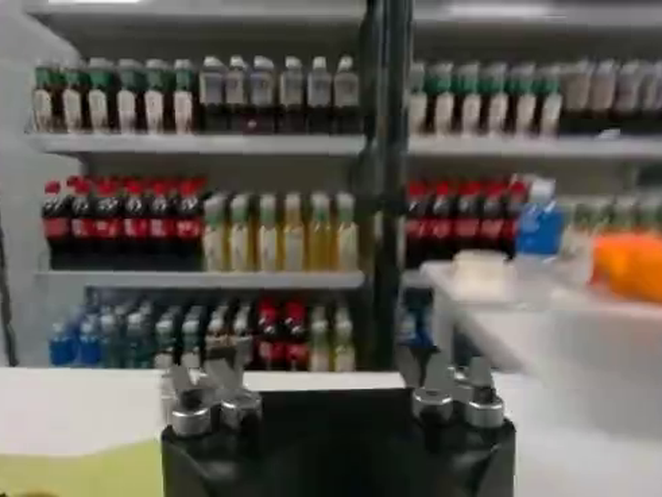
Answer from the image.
depth reading for the surface at (322, 172) = 151 centimetres
viewer distance to the surface at (649, 227) = 128 centimetres
the surface at (577, 372) depth = 52 centimetres
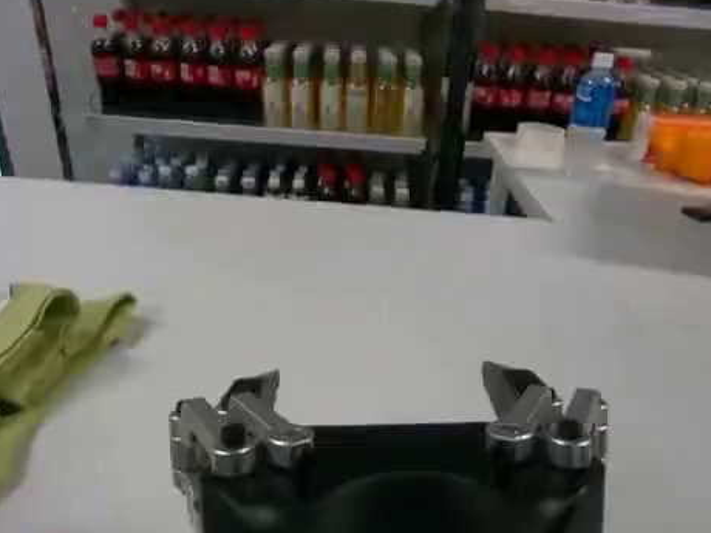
depth reading for the surface at (45, 249) = 52 centimetres
viewer distance to the surface at (30, 209) = 61 centimetres
the surface at (116, 95) depth = 138 centimetres
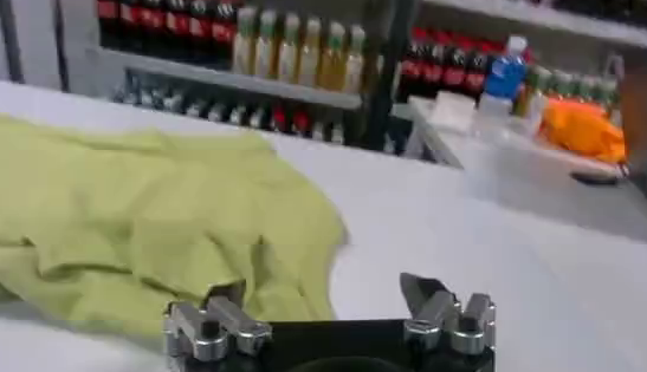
depth reading for the surface at (426, 117) = 96 centimetres
viewer distance to the shirt at (110, 217) = 32 centimetres
the surface at (111, 14) depth = 122 centimetres
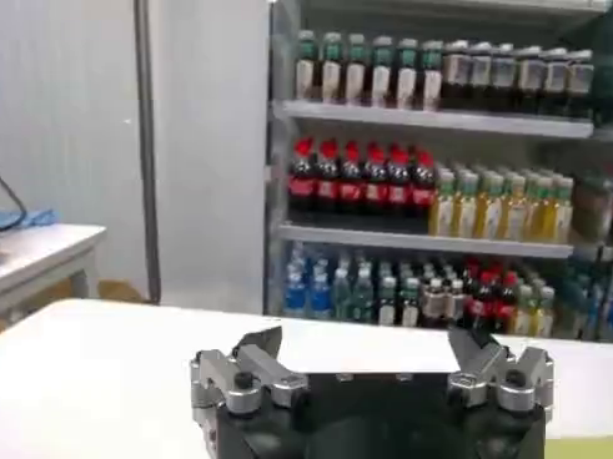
depth reading for the surface at (571, 337) = 118 centimetres
viewer distance to the surface at (171, 76) = 176 centimetres
the surface at (377, 67) depth = 116 centimetres
